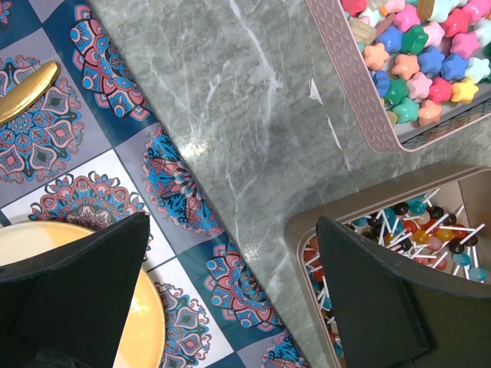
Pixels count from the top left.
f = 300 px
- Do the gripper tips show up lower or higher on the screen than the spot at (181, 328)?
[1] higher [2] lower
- [1]
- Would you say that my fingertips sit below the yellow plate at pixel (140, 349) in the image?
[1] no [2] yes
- [1]
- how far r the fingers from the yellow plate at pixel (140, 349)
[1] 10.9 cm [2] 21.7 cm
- [2]
